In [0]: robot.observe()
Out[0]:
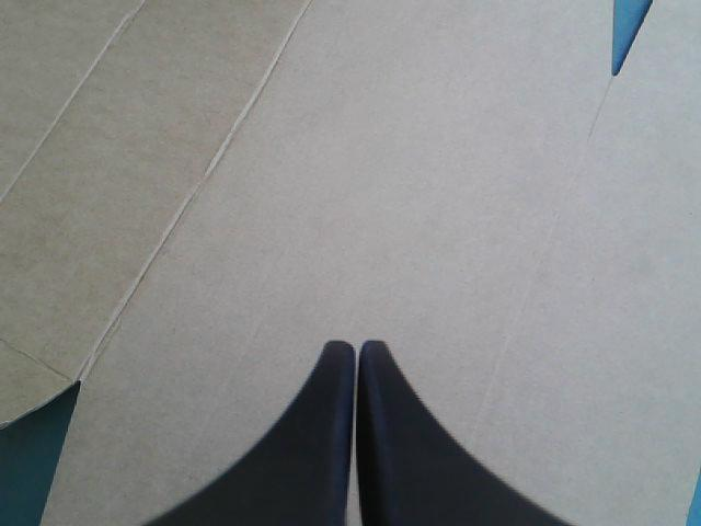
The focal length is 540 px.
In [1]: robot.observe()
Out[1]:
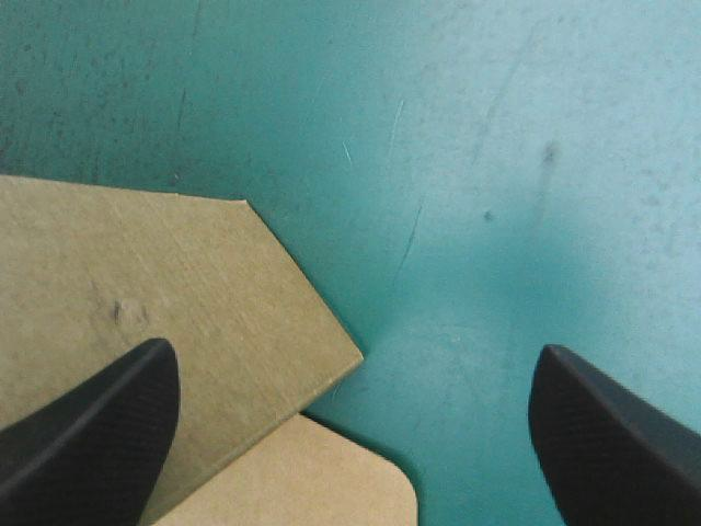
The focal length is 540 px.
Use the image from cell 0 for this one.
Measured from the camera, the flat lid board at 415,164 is 0.30 m away.
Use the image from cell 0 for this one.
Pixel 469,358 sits 0.27 m from the camera.
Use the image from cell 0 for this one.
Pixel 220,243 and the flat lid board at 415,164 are 0.12 m apart.
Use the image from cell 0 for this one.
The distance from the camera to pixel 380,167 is 0.30 m.
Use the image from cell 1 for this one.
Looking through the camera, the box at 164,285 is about 0.18 m away.
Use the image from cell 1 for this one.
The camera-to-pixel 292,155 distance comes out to 0.28 m.
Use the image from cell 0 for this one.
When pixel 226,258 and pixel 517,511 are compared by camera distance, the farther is pixel 226,258.
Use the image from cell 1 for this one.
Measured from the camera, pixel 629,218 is 0.23 m away.
